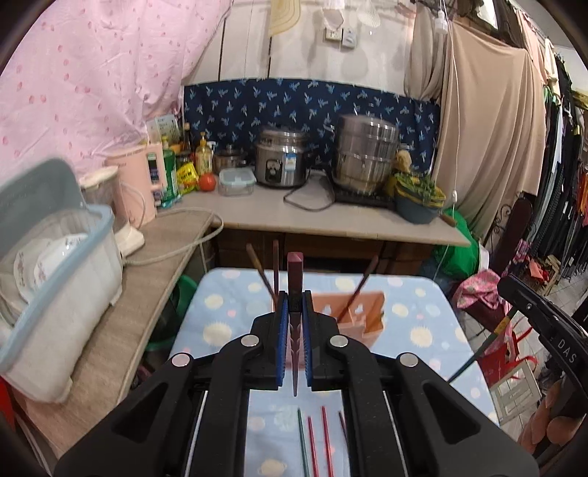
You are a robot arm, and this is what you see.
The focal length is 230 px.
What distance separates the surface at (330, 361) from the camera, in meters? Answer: Its depth is about 0.071 meters.
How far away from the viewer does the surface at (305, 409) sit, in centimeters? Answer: About 30.6 centimeters from the camera.
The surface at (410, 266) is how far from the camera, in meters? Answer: The camera is 1.011 meters from the surface at (410, 266).
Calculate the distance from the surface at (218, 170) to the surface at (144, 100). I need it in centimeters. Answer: Estimated: 53.8 centimeters.
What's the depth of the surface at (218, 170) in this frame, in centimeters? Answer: Roughly 107.0 centimeters from the viewpoint.
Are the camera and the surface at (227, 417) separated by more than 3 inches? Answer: no
